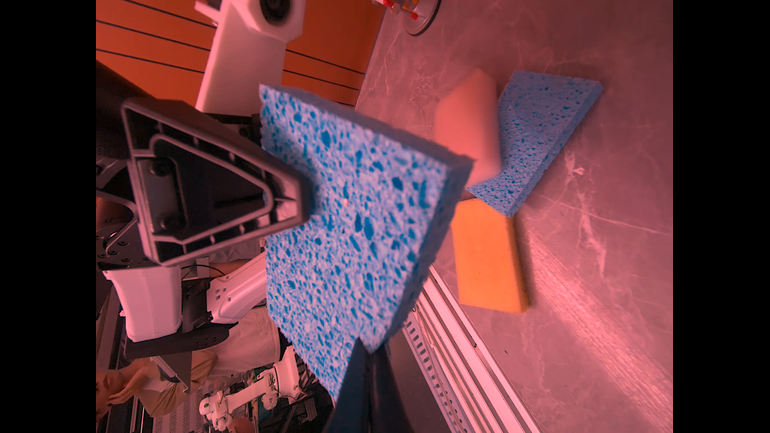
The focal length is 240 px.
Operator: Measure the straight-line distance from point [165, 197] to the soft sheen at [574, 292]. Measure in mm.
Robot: ~307 mm
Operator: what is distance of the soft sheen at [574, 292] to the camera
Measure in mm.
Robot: ~234 mm
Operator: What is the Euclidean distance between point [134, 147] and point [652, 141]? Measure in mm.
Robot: ~312 mm
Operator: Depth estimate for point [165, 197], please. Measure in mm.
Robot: ~97 mm
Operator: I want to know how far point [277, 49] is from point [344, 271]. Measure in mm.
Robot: ~140 mm
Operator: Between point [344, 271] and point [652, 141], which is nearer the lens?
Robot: Point [344, 271]
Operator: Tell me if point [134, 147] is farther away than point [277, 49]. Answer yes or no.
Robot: No
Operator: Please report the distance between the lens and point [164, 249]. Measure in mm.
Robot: ~98 mm
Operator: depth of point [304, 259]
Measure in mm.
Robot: ~93 mm
